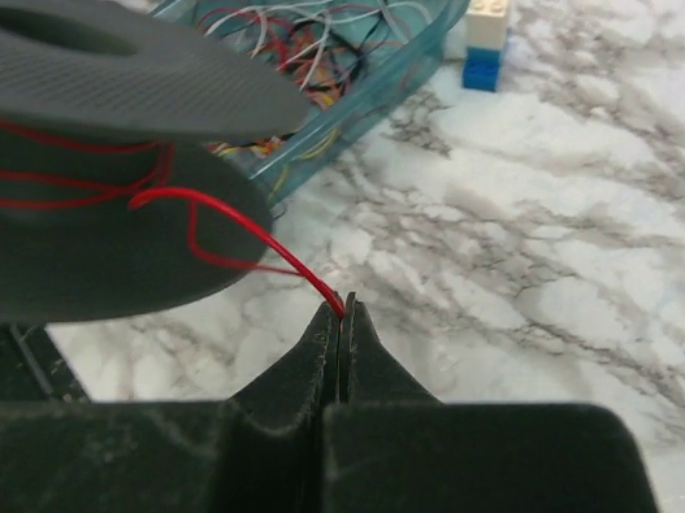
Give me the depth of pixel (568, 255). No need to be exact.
40 centimeters

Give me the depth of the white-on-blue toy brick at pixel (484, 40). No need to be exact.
44 centimeters

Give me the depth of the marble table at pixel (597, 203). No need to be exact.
41 centimeters

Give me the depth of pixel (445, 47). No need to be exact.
49 centimeters

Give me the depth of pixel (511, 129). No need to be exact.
45 centimeters

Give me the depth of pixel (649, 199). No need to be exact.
40 centimeters

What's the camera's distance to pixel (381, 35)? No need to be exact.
53 centimeters

